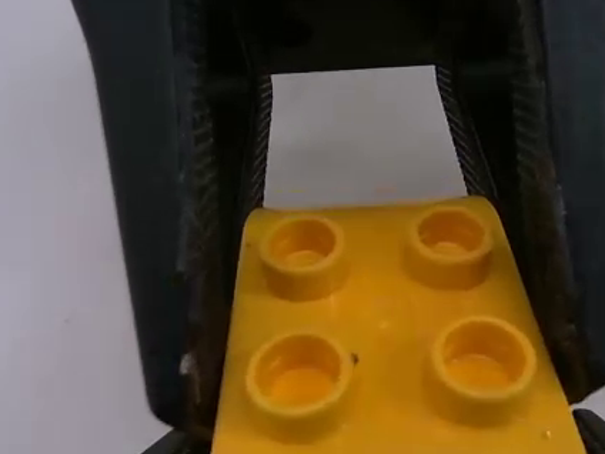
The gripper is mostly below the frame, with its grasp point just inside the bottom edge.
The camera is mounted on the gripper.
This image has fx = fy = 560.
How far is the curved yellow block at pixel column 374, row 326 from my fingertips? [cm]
Around 4.5 cm, I'd say.
